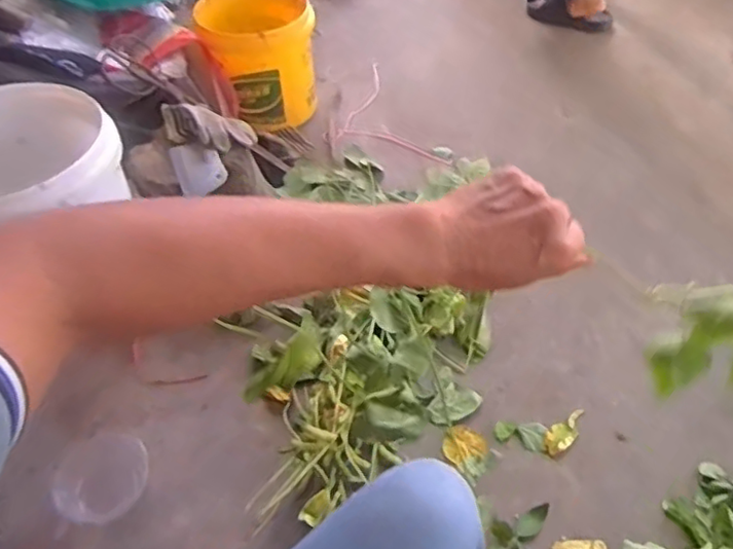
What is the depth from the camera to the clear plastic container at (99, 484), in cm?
100.2
